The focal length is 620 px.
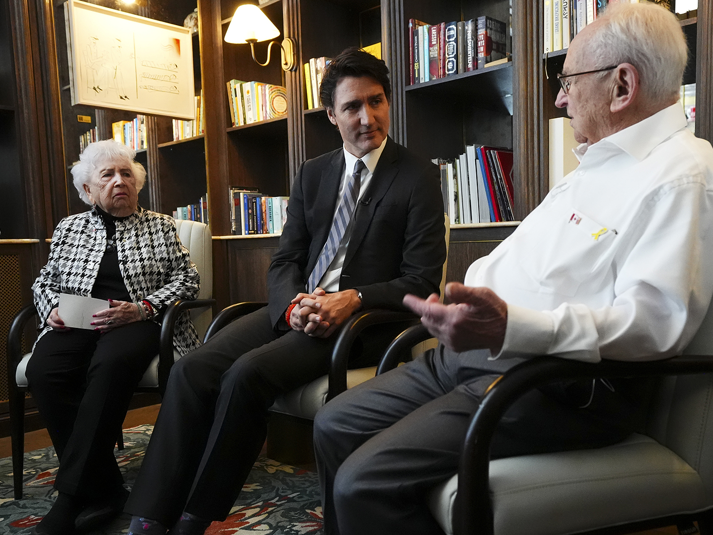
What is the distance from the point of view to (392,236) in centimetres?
181

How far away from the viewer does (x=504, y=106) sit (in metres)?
2.66

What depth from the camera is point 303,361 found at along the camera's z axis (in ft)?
5.27

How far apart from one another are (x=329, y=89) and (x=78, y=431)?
1.28 meters

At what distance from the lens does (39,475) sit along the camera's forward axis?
2359mm

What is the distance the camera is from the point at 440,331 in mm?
864

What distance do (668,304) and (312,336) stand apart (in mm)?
940

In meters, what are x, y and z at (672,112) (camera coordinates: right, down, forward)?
(0.57, -0.28, 1.10)

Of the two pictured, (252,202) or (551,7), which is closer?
(551,7)

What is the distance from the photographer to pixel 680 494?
97 centimetres

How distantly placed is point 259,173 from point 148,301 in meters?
1.62

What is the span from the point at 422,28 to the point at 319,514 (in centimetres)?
189

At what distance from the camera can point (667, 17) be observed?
1117 mm

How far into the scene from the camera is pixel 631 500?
0.94 m

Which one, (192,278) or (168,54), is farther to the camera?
(168,54)

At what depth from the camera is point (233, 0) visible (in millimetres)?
3460

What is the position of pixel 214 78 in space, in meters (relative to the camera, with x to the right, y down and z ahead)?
(-0.79, -1.05, 3.47)

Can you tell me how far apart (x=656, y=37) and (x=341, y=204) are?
1.00 metres

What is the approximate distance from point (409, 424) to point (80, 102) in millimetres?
2521

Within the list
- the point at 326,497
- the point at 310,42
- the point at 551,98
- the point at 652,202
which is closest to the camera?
the point at 652,202

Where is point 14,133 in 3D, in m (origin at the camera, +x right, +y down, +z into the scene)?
(-1.67, -0.65, 3.09)

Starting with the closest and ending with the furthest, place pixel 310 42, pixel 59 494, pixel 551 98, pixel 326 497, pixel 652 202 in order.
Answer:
pixel 652 202 < pixel 326 497 < pixel 59 494 < pixel 551 98 < pixel 310 42

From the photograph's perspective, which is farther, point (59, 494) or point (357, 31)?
point (357, 31)
